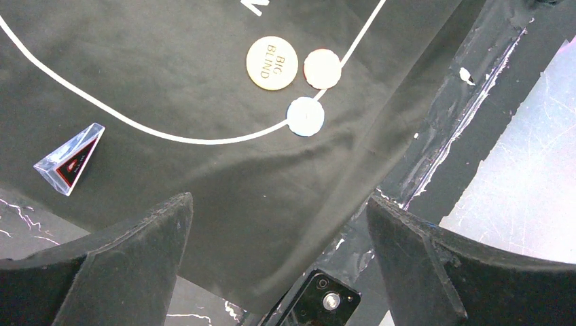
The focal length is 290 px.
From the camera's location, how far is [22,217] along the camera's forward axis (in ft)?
0.866

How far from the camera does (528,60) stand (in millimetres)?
346

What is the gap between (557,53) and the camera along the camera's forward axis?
13.88 inches

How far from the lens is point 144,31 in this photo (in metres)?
0.263

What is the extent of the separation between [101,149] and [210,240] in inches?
5.30

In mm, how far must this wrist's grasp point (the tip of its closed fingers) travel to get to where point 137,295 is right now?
75

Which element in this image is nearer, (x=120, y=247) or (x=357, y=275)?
(x=120, y=247)

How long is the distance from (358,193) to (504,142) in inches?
7.79

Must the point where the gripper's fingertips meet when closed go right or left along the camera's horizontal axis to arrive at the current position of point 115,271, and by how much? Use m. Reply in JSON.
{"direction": "left", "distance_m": 0.045}

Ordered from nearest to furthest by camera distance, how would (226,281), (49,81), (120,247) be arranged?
(120,247)
(49,81)
(226,281)

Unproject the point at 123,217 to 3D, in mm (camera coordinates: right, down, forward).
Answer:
(-153, 50, 280)

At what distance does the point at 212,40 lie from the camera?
0.276 meters

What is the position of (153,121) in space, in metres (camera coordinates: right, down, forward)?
(-0.122, -0.041, 0.275)

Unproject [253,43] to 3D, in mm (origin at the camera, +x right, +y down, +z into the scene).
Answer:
(-28, -118, 283)

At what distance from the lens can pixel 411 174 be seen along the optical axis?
0.336 metres

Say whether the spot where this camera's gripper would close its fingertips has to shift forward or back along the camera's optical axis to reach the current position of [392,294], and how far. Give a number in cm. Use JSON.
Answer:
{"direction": "back", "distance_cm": 3.4}

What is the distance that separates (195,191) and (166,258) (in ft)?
0.582

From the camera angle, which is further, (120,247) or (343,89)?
(343,89)

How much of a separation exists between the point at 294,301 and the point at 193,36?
0.297 metres

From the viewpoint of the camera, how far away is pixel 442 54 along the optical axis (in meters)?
0.324

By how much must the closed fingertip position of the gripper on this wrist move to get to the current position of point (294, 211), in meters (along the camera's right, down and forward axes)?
(0.015, 0.031, 0.165)

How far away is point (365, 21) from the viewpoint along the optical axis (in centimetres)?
30.1

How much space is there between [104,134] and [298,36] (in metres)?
0.207

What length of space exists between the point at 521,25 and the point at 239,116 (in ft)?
1.133

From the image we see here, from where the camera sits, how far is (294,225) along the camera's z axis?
316mm

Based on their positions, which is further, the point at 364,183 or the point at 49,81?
the point at 364,183

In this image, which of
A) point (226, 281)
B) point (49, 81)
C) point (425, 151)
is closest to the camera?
point (49, 81)
